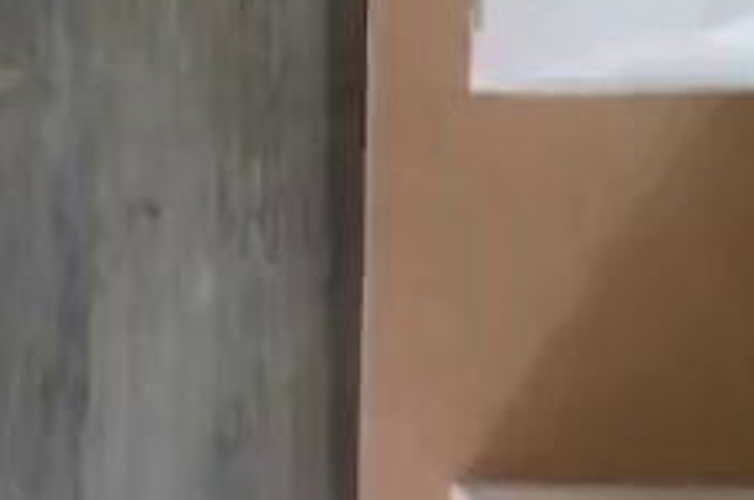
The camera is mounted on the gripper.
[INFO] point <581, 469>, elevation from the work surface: 0 millimeters
